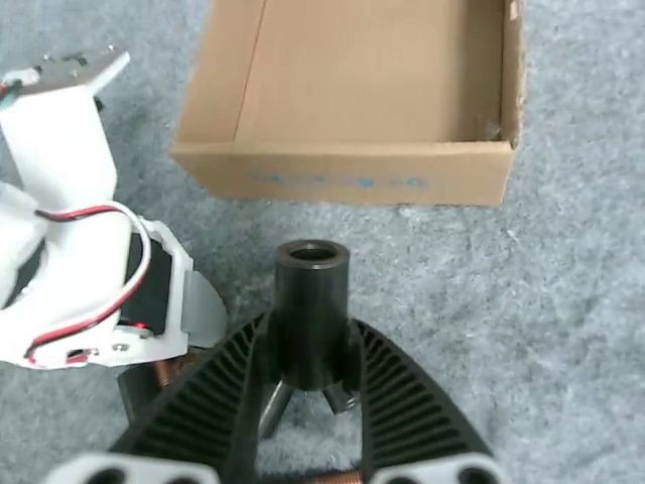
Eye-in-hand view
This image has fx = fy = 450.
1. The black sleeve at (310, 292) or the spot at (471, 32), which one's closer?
Should be the black sleeve at (310, 292).
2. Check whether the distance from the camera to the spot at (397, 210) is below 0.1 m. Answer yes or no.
No.
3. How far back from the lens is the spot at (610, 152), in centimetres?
About 21.1 cm.
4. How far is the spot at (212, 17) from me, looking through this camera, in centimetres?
About 23.8 cm.
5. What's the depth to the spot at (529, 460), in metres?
The spot at (529, 460) sits about 0.179 m away.
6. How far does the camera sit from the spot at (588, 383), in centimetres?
18.2 cm from the camera.
